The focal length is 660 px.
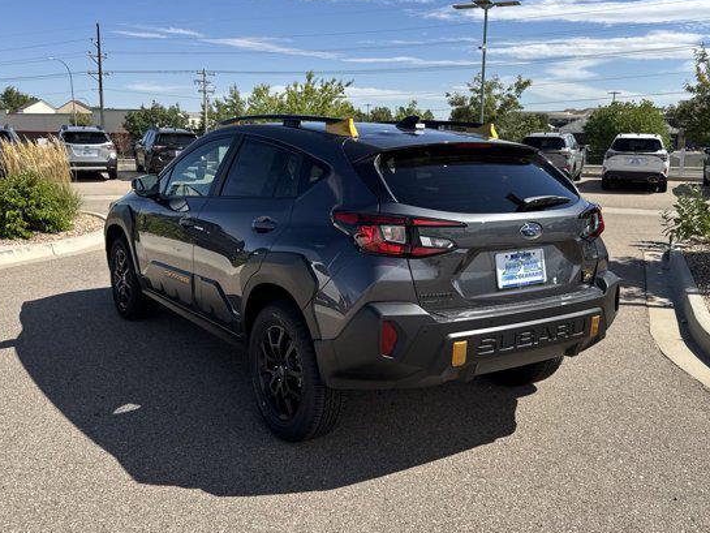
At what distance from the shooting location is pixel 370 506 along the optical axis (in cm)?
306

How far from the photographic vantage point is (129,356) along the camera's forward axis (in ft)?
16.5

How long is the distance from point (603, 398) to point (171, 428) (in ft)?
8.96

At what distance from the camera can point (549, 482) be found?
10.7 ft

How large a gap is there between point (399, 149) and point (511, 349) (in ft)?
3.78

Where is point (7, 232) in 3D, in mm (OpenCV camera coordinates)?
(-4971, -485, 9484)

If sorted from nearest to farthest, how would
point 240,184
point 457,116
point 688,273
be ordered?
point 240,184 < point 688,273 < point 457,116

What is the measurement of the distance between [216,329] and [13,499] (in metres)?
1.54

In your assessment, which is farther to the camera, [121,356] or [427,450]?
[121,356]

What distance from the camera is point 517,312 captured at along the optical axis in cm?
328

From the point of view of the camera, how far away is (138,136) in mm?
78394

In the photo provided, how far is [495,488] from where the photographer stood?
10.6ft

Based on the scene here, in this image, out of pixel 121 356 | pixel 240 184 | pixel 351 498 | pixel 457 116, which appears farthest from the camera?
pixel 457 116

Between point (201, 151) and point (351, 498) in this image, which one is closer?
point (351, 498)

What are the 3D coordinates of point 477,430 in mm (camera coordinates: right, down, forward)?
(705, 945, 3836)

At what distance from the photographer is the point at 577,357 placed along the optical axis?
5.11m

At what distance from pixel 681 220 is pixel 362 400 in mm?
6624

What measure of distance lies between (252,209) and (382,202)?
3.43ft

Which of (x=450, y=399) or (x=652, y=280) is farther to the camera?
(x=652, y=280)

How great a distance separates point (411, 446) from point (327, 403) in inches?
22.4

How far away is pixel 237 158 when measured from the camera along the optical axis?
169 inches

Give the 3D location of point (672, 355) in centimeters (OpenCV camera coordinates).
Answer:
(248, 69, 518)

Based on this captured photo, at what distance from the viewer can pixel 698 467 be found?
135 inches
